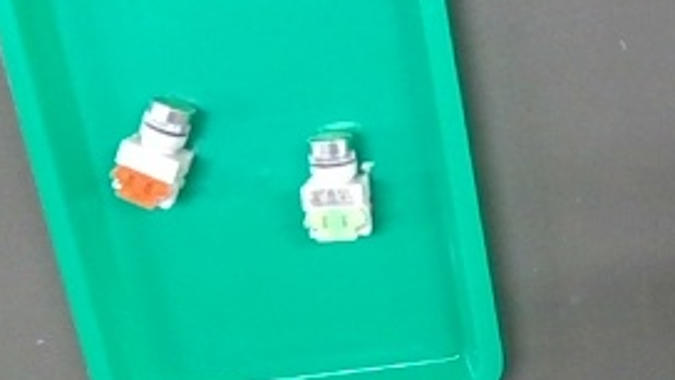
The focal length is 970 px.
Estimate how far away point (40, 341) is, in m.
0.640
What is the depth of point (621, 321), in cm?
61.0
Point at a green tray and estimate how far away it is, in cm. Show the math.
Position in the image: (281, 6)
Endpoints: (42, 200), (465, 129)
Size in the image = √((465 − 42)² + (200 − 129)²) = 429 px
True size ≈ 26.3 cm
Depth = focal length × true size ÷ size in the image = 970 × 26.3 ÷ 429 = 59.5 cm
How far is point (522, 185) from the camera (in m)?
0.592
